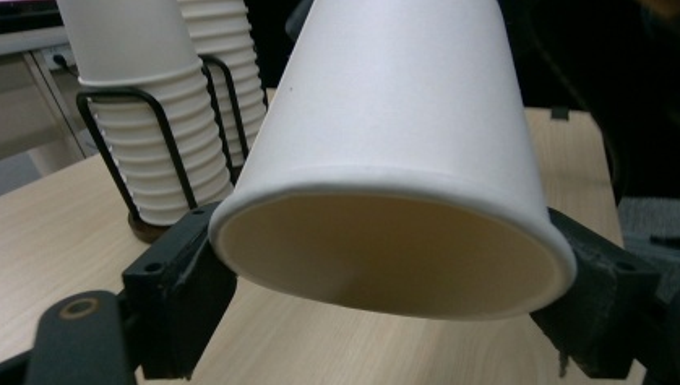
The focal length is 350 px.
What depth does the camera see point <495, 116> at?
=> It's about 6.5 cm away.
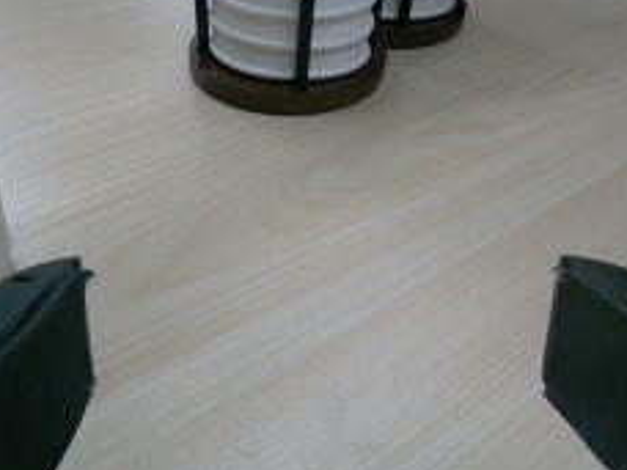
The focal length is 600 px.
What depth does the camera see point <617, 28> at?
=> It's about 40.0 cm away.
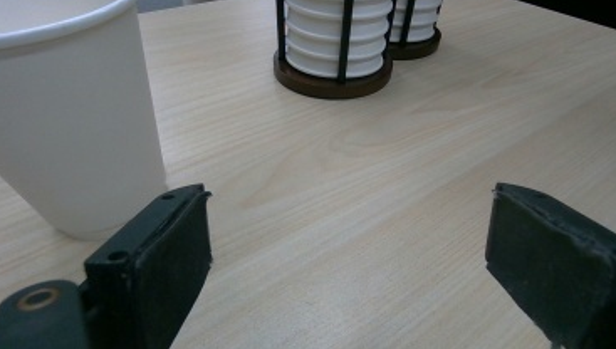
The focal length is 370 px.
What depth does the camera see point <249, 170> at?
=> It's about 22.7 cm away.
